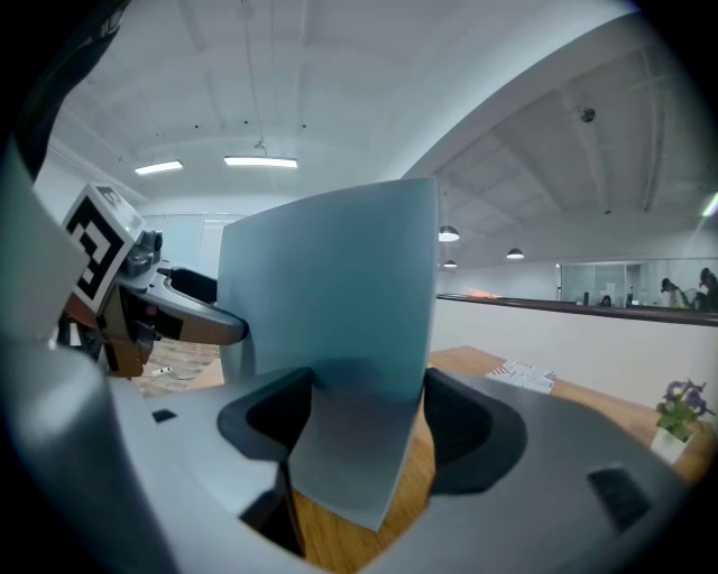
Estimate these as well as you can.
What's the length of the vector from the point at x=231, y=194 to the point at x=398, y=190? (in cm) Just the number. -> 436.1
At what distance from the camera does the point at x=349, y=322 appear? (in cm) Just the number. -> 8.9
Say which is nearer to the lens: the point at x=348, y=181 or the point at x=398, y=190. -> point at x=398, y=190
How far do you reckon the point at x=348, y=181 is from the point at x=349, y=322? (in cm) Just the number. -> 406.6
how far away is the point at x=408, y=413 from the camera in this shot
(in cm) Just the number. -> 7.5
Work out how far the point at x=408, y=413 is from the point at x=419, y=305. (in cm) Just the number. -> 5.8
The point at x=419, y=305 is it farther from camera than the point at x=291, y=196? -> No
